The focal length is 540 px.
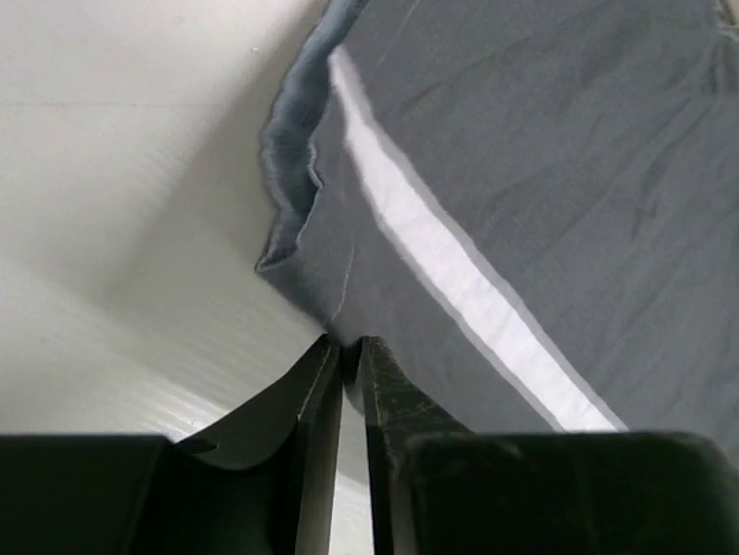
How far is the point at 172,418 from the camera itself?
0.628 feet

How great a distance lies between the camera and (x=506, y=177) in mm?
276

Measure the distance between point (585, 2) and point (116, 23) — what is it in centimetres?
25.5

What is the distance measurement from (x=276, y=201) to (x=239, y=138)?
2.7cm

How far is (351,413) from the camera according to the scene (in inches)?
9.06

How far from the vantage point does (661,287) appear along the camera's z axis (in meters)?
0.350

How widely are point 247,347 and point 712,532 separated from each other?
18.9 centimetres

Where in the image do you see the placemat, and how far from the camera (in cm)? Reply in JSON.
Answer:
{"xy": [544, 156], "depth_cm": 29.0}

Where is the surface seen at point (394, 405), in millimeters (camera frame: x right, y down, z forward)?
(4, 22, 92)

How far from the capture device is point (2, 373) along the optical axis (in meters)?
0.164

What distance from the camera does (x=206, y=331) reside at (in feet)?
0.650

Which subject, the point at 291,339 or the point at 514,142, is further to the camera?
the point at 514,142

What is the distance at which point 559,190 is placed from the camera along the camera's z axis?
11.67 inches

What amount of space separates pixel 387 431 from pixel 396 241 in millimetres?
166

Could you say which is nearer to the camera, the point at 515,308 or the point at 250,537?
the point at 250,537

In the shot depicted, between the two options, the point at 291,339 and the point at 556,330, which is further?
the point at 556,330

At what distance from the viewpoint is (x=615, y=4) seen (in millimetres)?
319

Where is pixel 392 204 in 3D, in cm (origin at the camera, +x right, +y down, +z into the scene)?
(1.0, -3.3, 24.0)
